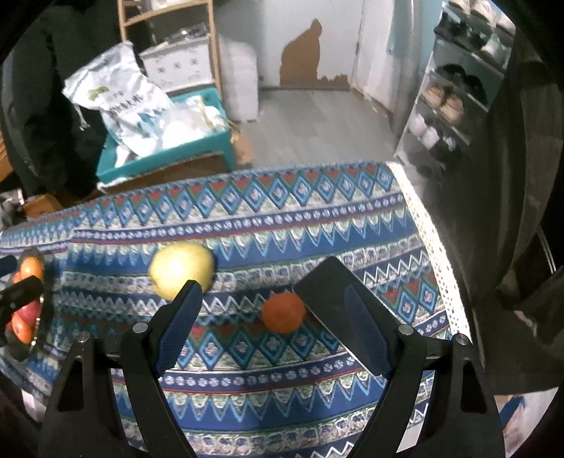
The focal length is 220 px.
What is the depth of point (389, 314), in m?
0.077
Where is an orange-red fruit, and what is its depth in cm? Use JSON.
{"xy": [282, 313], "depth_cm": 21.1}
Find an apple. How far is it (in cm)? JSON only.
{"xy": [181, 269], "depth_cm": 21.5}
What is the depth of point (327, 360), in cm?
21.2
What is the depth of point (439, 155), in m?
0.660
